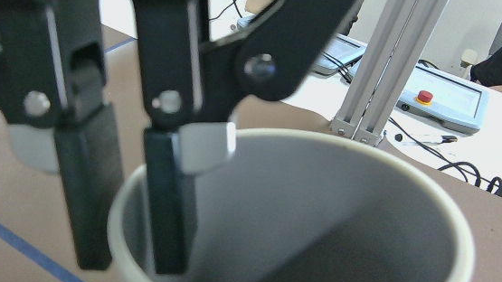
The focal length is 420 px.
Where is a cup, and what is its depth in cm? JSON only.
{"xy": [323, 232], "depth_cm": 14.5}
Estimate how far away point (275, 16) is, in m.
0.085
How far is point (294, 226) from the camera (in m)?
0.150
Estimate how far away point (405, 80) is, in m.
0.513
